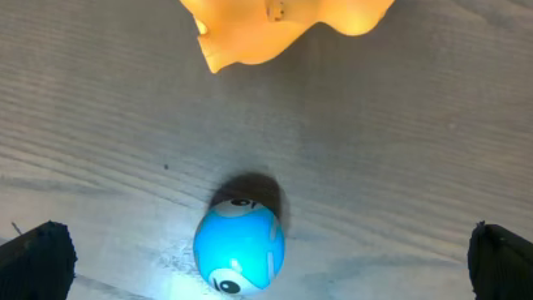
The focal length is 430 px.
Looking at the picture, what's the actual width of the blue ball at pixel x=239, y=239?

approximately 5.7 centimetres

In this picture, how far from the camera is the blue ball at pixel x=239, y=239?

approximately 25.2 centimetres

